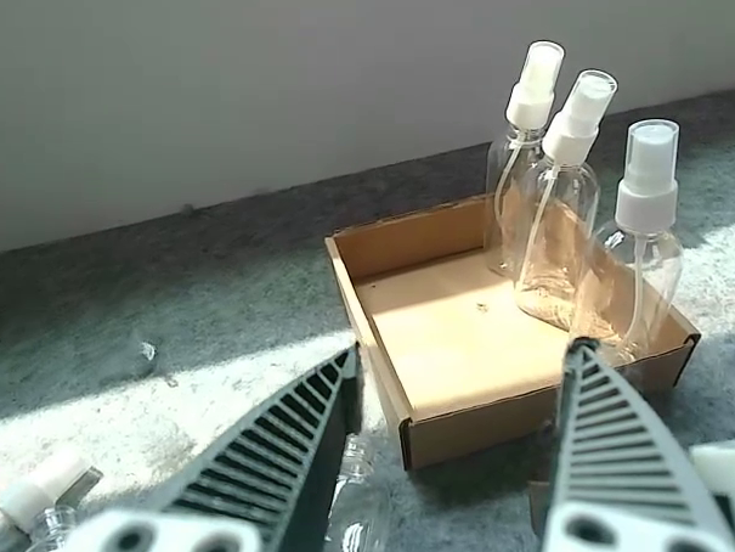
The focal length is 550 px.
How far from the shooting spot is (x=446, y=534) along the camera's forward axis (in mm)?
244

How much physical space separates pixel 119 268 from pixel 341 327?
0.626ft

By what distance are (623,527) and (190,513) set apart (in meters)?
0.062

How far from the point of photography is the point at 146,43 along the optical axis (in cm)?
38.6

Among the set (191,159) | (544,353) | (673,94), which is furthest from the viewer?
(673,94)

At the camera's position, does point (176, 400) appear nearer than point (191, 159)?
Yes

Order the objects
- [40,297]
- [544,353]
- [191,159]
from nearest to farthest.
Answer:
[544,353] < [40,297] < [191,159]

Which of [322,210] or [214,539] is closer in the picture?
[214,539]

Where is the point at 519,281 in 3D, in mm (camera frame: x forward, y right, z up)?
(351, 98, -4)

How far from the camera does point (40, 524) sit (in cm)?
26.5

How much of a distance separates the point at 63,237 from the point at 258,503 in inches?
17.55

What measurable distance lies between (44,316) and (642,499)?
0.405 metres

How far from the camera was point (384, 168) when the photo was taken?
494mm

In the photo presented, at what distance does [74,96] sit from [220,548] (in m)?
0.408

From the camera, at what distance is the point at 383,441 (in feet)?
0.924

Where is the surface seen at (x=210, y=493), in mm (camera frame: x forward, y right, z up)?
(87, -25, -34)

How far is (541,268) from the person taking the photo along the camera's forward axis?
344 mm

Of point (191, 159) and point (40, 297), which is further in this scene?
point (191, 159)

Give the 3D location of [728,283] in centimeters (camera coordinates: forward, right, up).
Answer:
(34.0, 22.5, -0.5)

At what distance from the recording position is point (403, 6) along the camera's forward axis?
41.5 centimetres

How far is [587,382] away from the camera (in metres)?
0.110

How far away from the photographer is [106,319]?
377 millimetres

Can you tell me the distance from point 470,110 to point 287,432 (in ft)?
1.421
